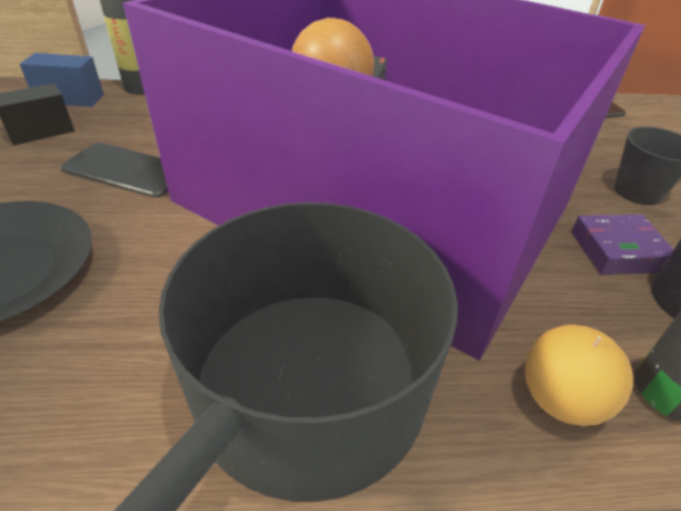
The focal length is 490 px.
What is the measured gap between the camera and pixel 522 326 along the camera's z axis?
465 mm

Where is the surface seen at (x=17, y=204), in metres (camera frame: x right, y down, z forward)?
(-0.352, -0.055, 0.544)

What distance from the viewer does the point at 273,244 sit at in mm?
425

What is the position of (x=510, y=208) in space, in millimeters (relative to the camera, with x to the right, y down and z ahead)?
(118, -32, 331)

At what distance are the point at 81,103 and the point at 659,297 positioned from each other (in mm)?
823

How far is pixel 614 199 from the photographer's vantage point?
0.633 m

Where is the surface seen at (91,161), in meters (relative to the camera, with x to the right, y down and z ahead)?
(-0.319, -0.121, 0.637)

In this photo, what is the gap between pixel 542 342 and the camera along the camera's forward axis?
38.1cm

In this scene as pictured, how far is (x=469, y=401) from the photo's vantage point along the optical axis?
404mm

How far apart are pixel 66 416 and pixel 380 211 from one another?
295 mm

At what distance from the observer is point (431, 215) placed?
1.228ft

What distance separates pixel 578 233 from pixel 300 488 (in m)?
0.427

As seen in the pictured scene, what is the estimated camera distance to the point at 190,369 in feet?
1.256

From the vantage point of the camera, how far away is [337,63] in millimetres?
439

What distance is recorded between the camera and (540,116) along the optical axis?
572mm
